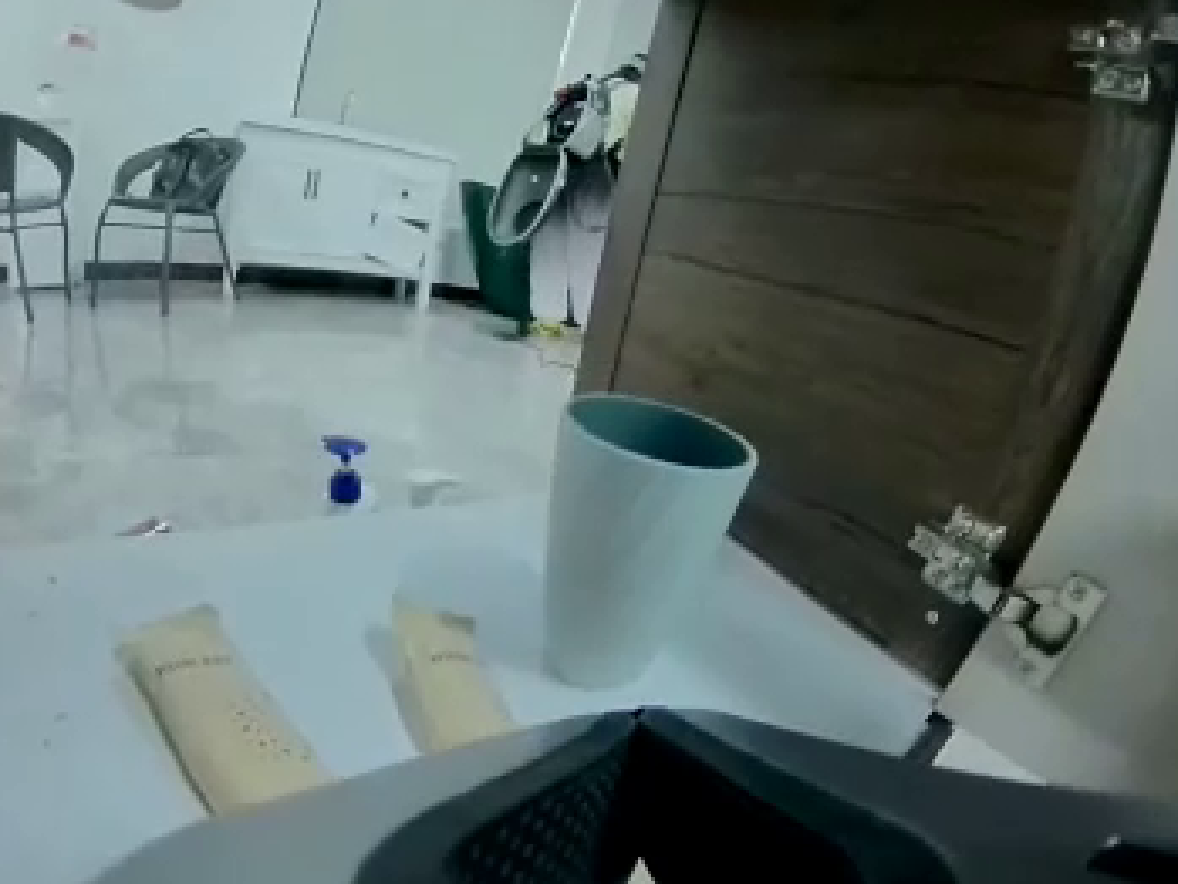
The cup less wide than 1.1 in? No.
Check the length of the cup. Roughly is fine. Best guess, 5 in.
